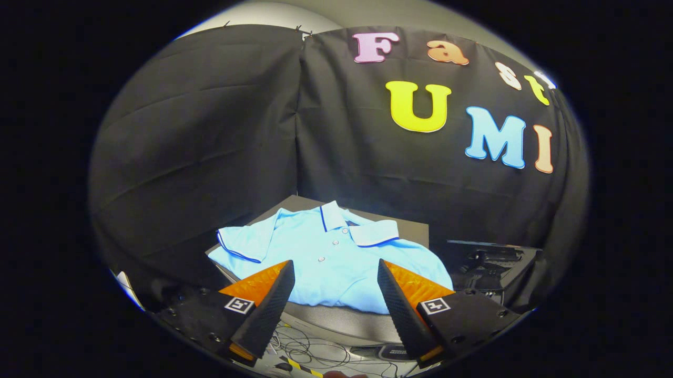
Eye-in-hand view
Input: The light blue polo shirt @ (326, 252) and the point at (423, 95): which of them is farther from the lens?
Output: Comparing how far the light blue polo shirt @ (326, 252) and the point at (423, 95) are from the camera, the farther is the point at (423, 95).
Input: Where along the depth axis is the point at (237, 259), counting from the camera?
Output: Along the camera's viewing axis, the point at (237, 259) is 237 millimeters out.
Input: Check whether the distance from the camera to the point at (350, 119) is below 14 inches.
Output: no
